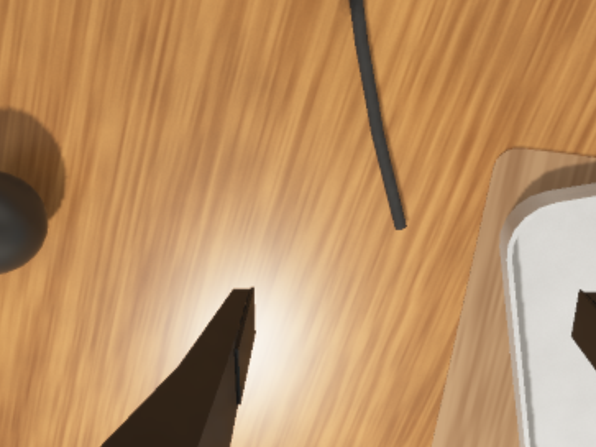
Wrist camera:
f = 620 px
(1) What is the depth value of the spot at (x=572, y=357) (centimetres)? A rough figure will do. Use a full sentence.
Solution: Seen from the camera, the spot at (x=572, y=357) lies at a depth of 28cm.
(2) Which is further off, the spot at (x=429, y=225) or the spot at (x=248, y=416)? Use a full sentence.
Solution: Looking at the spot at (x=429, y=225) and the spot at (x=248, y=416), the one further back is the spot at (x=248, y=416).
(3) Is it the spot at (x=151, y=299) or the spot at (x=536, y=155) that's farther from the camera? Use a full sentence.
Solution: Of the spot at (x=151, y=299) and the spot at (x=536, y=155), the one farther from the camera is the spot at (x=151, y=299).
(4) From this vantage point, how far off is the spot at (x=529, y=161) (centimetres)? A rough figure will do. Use a full sentence.
Solution: The spot at (x=529, y=161) has a depth from the camera of 25cm.
(5) How far does the camera sit from the spot at (x=253, y=30) (centimetres)? A rough figure will do. Tell me briefly.
Solution: Measured from the camera, the spot at (x=253, y=30) is 25cm away.
